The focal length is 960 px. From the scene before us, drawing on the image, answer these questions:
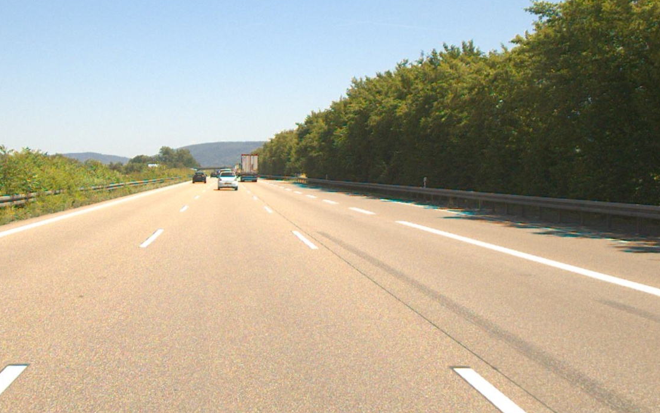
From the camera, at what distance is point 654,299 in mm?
12283

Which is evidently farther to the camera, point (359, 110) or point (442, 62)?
point (359, 110)

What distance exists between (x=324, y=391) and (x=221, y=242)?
13.6 metres

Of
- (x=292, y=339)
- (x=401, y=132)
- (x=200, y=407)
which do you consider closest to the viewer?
(x=200, y=407)

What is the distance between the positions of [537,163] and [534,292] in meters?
30.7

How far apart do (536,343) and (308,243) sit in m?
11.9

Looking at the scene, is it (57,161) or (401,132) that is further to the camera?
(401,132)

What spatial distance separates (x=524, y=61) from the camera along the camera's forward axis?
41058mm

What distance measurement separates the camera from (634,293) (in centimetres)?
1277

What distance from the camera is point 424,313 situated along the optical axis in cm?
1060

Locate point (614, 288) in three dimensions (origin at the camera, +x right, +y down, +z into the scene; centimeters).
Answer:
(375, 103, 1322)

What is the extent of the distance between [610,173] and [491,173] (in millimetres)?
14588

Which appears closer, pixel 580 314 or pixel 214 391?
pixel 214 391

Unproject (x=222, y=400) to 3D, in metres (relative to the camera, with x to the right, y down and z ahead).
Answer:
(-0.73, 1.24, 6.50)

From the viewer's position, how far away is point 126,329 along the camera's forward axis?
30.2 feet

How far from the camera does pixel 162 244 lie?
19788mm

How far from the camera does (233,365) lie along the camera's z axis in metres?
7.66

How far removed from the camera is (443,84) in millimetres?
54666

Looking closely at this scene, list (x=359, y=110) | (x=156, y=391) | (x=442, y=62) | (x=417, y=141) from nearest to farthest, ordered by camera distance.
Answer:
(x=156, y=391) < (x=442, y=62) < (x=417, y=141) < (x=359, y=110)

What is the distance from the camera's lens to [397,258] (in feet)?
57.0

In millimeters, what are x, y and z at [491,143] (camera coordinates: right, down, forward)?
(7987, -2994, 48608)

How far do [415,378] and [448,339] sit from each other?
1754mm

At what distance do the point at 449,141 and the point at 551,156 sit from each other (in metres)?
13.9
